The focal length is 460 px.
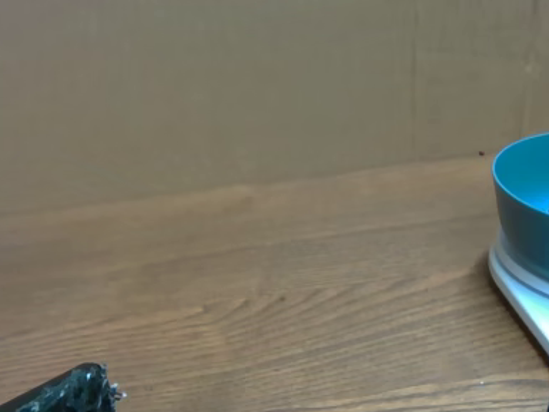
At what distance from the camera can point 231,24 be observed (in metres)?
0.548

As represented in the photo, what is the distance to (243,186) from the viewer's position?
0.628 m

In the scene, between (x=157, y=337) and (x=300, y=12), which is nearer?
(x=157, y=337)

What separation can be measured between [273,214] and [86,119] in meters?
0.260

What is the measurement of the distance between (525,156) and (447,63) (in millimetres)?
238

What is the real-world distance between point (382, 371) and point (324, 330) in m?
0.061

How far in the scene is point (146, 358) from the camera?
362mm

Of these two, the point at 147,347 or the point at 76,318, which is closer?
the point at 147,347

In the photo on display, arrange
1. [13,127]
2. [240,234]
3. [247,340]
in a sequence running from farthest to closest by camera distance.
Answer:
1. [13,127]
2. [240,234]
3. [247,340]

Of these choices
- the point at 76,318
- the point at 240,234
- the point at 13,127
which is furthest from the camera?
the point at 13,127

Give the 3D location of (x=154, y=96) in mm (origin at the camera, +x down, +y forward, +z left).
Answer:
(-131, 587, 141)

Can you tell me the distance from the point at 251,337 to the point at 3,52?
446 millimetres

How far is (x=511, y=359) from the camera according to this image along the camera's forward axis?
293 millimetres

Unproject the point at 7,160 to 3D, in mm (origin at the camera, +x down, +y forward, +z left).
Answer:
(-56, 630, 329)

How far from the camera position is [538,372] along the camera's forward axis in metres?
0.279

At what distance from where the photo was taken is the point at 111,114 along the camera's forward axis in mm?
600

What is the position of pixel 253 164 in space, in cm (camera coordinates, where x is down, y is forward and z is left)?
(-5.4, 62.3, 2.6)

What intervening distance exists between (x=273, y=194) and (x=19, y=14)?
33.7 centimetres

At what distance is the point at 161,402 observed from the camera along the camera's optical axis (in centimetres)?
31.9

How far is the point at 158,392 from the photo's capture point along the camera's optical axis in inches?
12.96

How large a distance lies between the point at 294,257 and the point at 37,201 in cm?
38.8

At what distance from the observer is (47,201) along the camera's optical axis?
65.4 cm

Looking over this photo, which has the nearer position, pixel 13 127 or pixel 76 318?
pixel 76 318
